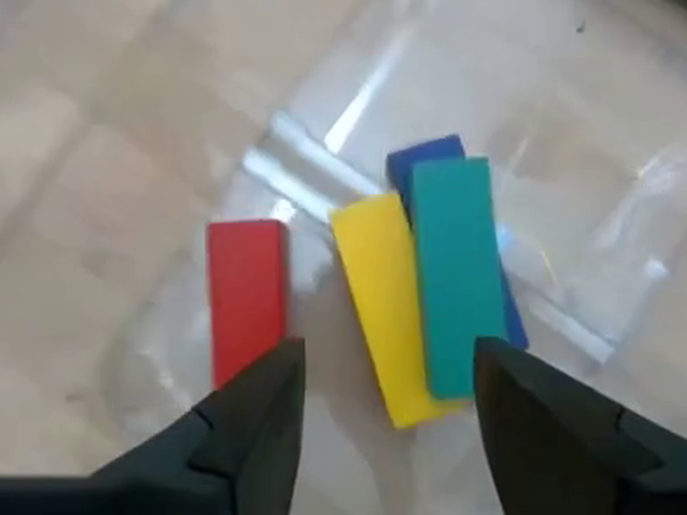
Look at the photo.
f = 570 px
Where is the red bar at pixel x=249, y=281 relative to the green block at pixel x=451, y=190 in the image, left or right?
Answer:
Left
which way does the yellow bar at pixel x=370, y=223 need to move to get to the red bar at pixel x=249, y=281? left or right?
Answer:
Left
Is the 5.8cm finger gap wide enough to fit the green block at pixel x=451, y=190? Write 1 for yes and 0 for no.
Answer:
1
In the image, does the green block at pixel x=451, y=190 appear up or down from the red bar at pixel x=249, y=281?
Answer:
Up
